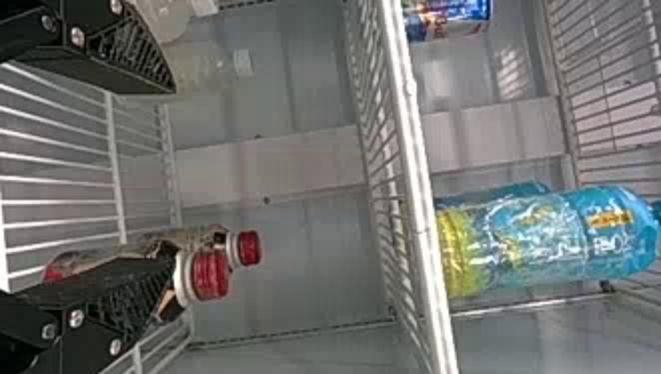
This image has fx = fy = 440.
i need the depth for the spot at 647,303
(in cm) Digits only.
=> 52.0
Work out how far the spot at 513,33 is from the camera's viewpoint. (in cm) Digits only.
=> 63.2
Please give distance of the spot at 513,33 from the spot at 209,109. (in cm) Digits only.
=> 45.9
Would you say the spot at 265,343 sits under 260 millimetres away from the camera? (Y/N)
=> N
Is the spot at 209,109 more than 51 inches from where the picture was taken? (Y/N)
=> N
